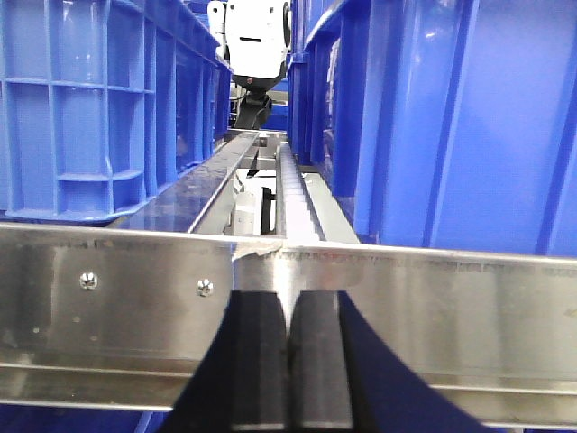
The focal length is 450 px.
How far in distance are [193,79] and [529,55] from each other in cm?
34.5

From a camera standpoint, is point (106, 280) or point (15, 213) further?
point (15, 213)

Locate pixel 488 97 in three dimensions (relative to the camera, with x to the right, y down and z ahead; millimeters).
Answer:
(106, -56, 239)

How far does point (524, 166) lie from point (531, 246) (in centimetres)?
4.5

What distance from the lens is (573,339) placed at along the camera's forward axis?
23.3cm

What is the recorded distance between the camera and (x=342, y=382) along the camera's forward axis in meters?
0.080

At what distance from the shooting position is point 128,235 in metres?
0.233

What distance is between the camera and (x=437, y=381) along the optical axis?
0.236m

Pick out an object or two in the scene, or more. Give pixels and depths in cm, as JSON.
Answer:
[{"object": "steel rail", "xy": [117, 298], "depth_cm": 22.7}]

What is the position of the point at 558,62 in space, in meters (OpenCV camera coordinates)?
(0.138, -0.071, 0.229)

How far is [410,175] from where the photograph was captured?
9.19 inches

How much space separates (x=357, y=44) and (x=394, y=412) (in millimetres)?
287

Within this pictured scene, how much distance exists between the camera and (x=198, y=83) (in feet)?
1.729

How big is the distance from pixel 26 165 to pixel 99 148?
4.1 cm

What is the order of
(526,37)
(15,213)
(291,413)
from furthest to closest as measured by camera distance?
1. (15,213)
2. (526,37)
3. (291,413)

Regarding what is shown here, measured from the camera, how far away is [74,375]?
0.765 ft

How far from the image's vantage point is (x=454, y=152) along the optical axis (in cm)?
23.5

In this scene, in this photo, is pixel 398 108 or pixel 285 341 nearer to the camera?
pixel 285 341
